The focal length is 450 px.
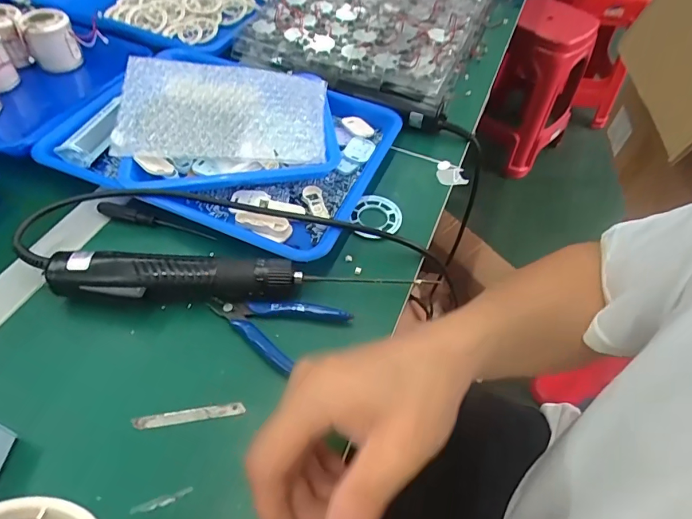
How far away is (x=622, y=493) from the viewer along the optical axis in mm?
255

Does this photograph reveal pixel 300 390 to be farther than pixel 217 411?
No

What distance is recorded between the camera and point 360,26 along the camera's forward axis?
2.113 ft

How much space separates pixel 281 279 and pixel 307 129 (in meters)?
0.184

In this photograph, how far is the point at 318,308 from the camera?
385mm

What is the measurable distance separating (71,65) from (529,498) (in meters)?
0.718

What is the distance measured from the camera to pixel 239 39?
24.83 inches

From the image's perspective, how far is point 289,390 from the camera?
0.783 ft

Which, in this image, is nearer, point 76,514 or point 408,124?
point 76,514

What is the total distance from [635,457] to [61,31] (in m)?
0.733

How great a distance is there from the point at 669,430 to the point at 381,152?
378 millimetres

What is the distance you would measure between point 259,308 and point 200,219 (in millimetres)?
103

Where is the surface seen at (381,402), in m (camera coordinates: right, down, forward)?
(0.018, 0.074, 0.232)

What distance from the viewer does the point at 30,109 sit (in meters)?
0.603

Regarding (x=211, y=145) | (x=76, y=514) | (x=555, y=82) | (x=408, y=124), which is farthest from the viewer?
(x=555, y=82)

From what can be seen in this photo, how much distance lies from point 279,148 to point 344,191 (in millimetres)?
82

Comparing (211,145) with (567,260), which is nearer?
(567,260)

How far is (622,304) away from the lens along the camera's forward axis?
32.2 centimetres

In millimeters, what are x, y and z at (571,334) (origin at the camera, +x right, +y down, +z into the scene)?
(176, 59, 350)

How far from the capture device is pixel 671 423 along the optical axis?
232mm

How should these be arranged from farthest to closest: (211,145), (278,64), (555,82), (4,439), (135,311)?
(555,82)
(278,64)
(211,145)
(135,311)
(4,439)

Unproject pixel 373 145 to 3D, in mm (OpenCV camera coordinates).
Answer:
(31, -131, 518)

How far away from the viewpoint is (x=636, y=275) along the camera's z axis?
31.9 centimetres
